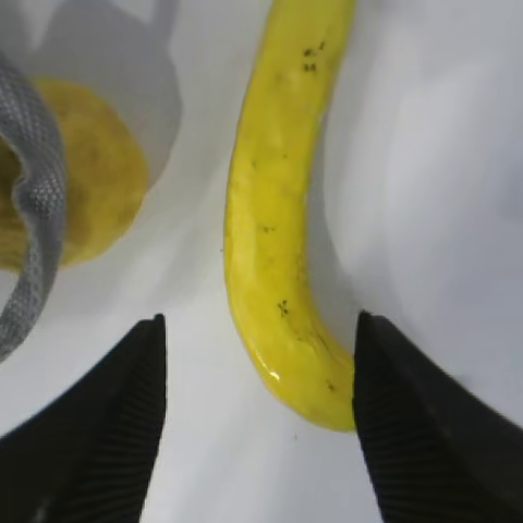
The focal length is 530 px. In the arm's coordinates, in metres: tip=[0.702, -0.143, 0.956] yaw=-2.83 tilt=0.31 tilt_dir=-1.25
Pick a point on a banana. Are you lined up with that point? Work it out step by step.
Banana: pixel (282, 230)
Going straight down, the gripper lands at: (254, 274)
Gap right in the picture ≈ 0.012 m
Gap up in the picture ≈ 0.018 m
Picture right, in the arm's axes = (cos(yaw), sin(yaw)) = (cos(-2.83), sin(-2.83)) = (-0.952, -0.307)
Picture up, in the arm's axes = (-sin(yaw), cos(yaw)) = (0.307, -0.952)
Move = gap right · picture right + gap up · picture up = 0.012 · (-0.952, -0.307) + 0.018 · (0.307, -0.952) = (-0.006, -0.021) m
New position = tip + move = (0.702, -0.143) + (-0.006, -0.021) = (0.696, -0.164) m
Length of the move = √((-0.006)² + (-0.021)²) = 0.022 m
Lined up (within 0.02 m)? 0.022 ≥ 0.02, so no
